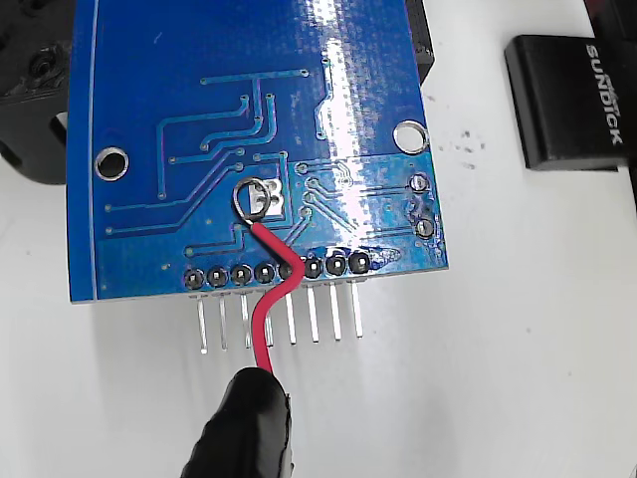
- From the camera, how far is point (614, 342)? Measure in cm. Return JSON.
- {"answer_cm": 23.4}
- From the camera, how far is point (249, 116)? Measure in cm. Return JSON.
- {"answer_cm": 15.3}
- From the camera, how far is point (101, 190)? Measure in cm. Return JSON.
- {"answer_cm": 14.7}
